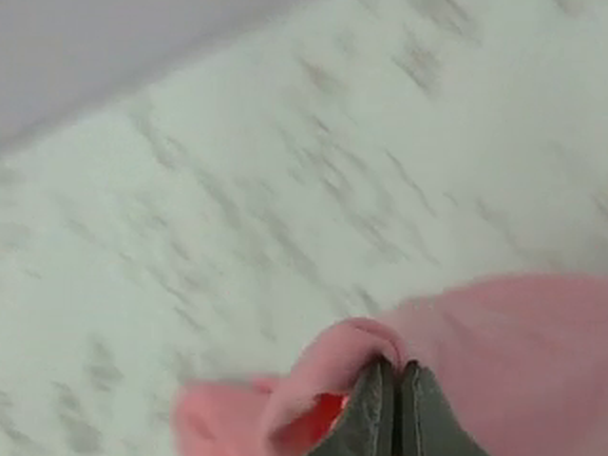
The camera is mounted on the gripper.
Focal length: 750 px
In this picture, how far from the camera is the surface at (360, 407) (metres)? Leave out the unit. 0.116
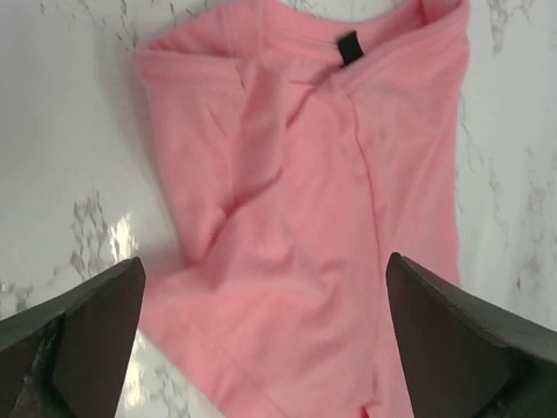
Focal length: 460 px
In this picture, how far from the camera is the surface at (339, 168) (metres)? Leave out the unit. 0.274
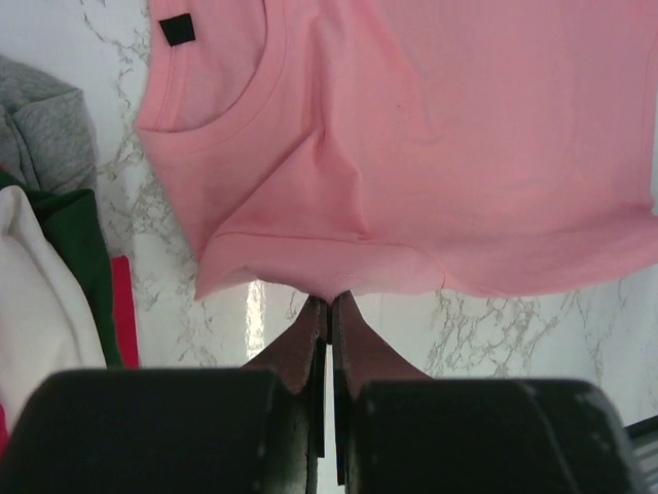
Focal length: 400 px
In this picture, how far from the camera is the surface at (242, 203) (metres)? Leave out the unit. 0.287
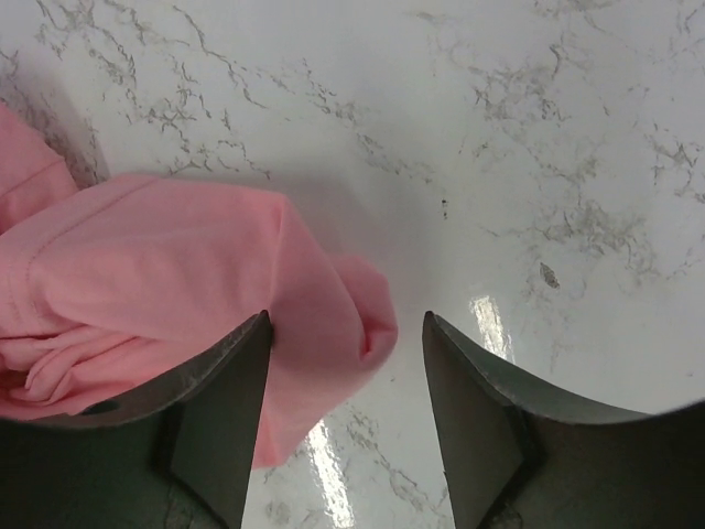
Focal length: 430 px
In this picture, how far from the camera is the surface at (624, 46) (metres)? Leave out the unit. 0.182
